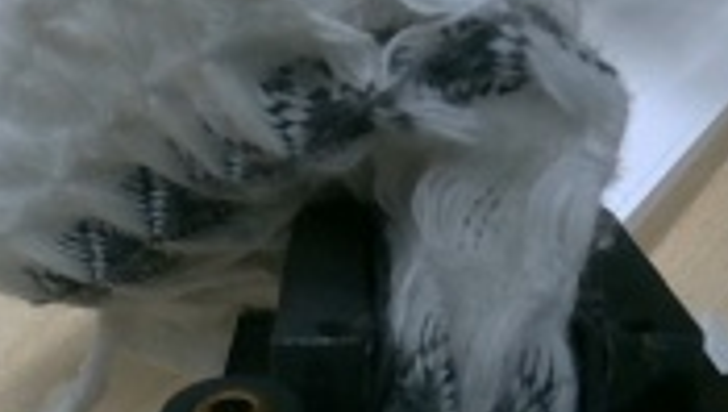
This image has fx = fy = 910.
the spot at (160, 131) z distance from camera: 9 centimeters
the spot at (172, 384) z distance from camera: 15 centimeters
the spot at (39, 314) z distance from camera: 16 centimeters
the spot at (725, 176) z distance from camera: 17 centimeters
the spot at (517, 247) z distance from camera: 8 centimeters
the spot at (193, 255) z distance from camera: 10 centimeters
